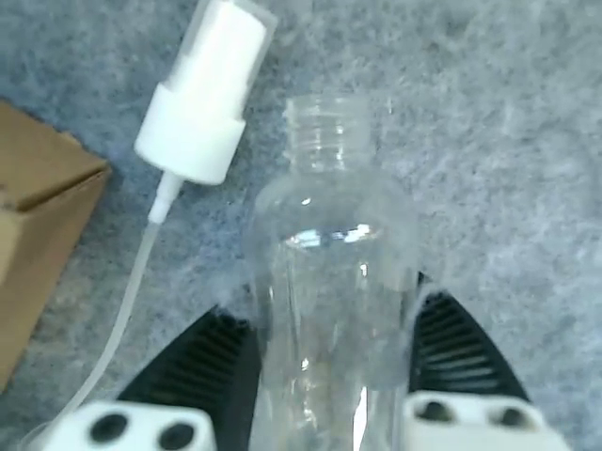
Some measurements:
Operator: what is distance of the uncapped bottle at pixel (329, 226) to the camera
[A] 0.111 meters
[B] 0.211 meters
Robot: A
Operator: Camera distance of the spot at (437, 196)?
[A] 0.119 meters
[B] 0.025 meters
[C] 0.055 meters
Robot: A
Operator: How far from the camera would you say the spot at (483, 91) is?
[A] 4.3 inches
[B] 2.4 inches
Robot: A
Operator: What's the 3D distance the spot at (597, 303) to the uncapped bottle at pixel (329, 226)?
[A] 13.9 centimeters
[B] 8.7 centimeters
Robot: B
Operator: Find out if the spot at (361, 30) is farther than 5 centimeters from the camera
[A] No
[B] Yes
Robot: B
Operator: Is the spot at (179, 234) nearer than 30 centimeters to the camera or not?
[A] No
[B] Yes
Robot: B
